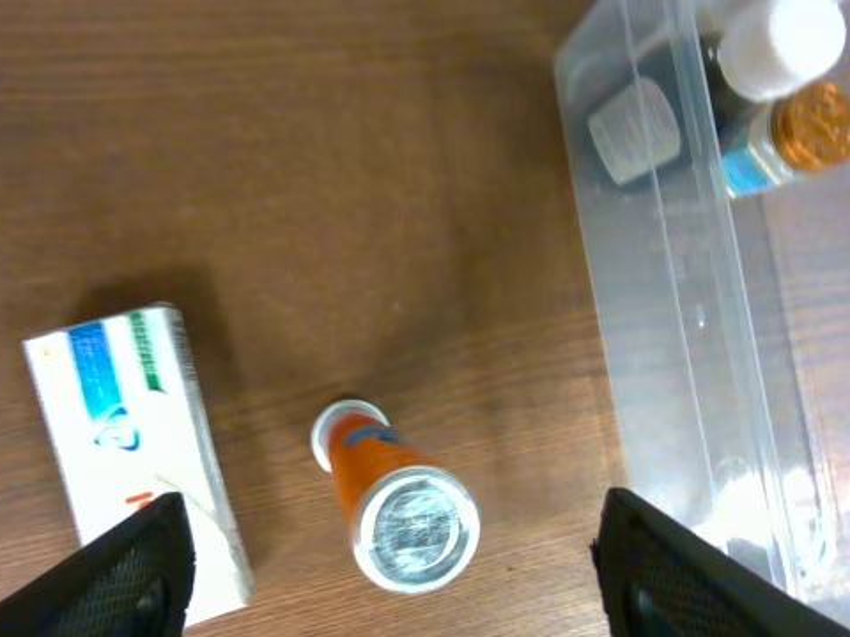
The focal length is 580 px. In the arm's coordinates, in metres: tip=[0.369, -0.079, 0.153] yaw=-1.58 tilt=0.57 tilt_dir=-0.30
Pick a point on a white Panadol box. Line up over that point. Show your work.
White Panadol box: pixel (112, 363)
Where the gripper would land: (370, 486)
Gap right in the image ≈ -0.085 m
Gap up in the image ≈ 0.027 m
Image right, in the arm's axes = (cos(yaw), sin(yaw)) = (cos(-1.58), sin(-1.58)) = (-0.009, -1.000)
Image up, in the arm's axes = (-sin(yaw), cos(yaw)) = (1.000, -0.009)
Move = gap right × image right + gap up × image up = -0.085 × (-0.009, -1.000) + 0.027 × (1.000, -0.009) = (0.028, 0.085) m
Target = tip + move = (0.369, -0.079) + (0.028, 0.085) = (0.397, 0.006) m
Distance to move = √(0.028² + 0.085²) = 0.089 m
Lined up before the move (within 0.02 m)? 0.089 ≥ 0.02, so no
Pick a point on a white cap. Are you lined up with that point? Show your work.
White cap: pixel (785, 34)
Where the gripper would land: (370, 486)
Gap right in the image ≈ 0.133 m
Gap up in the image ≈ 0.132 m
Image right, in the arm's axes = (cos(yaw), sin(yaw)) = (cos(-1.58), sin(-1.58)) = (-0.009, -1.000)
Image up, in the arm's axes = (-sin(yaw), cos(yaw)) = (1.000, -0.009)
Move = gap right × image right + gap up × image up = 0.133 × (-0.009, -1.000) + 0.132 × (1.000, -0.009) = (0.131, -0.134) m
Target = tip + move = (0.369, -0.079) + (0.131, -0.134) = (0.500, -0.213) m
Distance to move = √(0.131² + (-0.134)²) = 0.187 m
Lined up (within 0.02 m)? 0.187 ≥ 0.02, so no
